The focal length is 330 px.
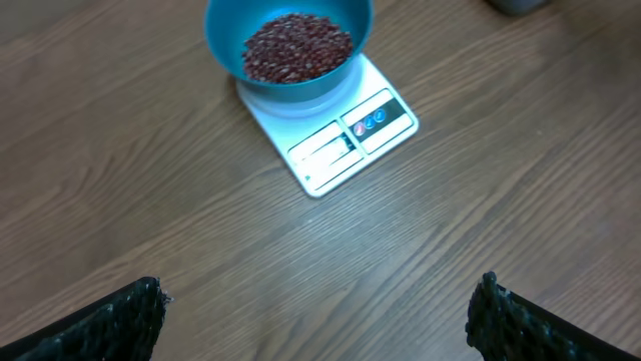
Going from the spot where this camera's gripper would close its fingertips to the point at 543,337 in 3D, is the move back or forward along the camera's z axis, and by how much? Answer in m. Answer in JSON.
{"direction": "back", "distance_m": 0.028}

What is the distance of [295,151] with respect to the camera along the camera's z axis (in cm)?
36.6

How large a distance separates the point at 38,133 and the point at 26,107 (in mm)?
48

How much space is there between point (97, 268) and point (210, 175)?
6.26 inches

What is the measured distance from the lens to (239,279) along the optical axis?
34.7 cm

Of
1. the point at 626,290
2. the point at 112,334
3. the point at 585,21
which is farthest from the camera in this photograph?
the point at 585,21

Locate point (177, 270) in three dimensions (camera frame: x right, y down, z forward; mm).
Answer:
(-157, 97, 353)

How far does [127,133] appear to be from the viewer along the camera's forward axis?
40.8cm

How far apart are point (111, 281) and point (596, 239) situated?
523mm

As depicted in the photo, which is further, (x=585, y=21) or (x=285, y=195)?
(x=585, y=21)

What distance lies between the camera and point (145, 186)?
0.385 m

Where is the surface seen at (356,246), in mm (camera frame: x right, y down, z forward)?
(37, 70, 351)

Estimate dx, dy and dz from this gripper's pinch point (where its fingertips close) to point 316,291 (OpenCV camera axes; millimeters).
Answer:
(-4, 81, 244)

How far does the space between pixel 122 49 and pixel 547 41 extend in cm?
57.0

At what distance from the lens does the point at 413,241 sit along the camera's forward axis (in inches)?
13.75

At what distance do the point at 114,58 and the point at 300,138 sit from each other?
299 mm

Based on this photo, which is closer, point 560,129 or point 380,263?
point 380,263

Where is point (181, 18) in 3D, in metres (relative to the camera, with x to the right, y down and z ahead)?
(-0.200, -0.232, 0.460)

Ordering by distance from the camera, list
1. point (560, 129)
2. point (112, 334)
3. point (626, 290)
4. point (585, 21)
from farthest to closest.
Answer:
point (585, 21), point (560, 129), point (626, 290), point (112, 334)

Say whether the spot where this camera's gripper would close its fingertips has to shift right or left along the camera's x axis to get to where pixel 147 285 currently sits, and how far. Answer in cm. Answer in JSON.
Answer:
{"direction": "left", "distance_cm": 4.7}

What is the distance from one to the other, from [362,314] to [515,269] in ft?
0.545

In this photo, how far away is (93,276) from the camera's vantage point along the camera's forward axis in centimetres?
35.6

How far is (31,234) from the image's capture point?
1.230 ft

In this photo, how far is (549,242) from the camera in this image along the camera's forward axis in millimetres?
342

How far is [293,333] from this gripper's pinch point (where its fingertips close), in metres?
0.263

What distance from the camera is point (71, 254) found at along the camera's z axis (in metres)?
0.365
